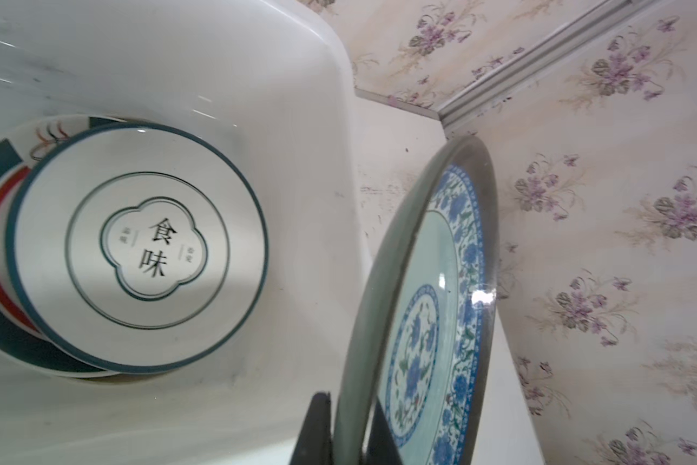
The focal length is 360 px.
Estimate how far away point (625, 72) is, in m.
0.596
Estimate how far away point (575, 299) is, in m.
0.656
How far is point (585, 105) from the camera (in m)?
0.639
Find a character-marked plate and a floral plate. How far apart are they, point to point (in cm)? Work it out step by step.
Character-marked plate: at (138, 230), depth ≈ 29.0 cm
Floral plate: at (431, 291), depth ≈ 17.0 cm
Gap in the image plane ≈ 20.6 cm
Depth gap = 29.0 - 17.0 = 12.0 cm
Distance = sqrt(gap in the image plane^2 + depth gap^2) = sqrt(20.6^2 + 12.0^2) = 23.8 cm
